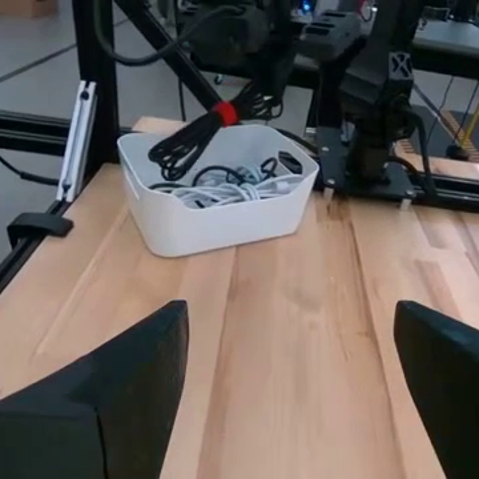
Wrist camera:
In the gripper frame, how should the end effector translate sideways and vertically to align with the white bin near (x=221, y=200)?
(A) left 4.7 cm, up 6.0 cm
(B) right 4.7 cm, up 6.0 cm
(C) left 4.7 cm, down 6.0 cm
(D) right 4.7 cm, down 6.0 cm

C

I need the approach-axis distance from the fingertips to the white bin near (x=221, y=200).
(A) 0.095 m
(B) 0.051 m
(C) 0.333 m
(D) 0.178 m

C

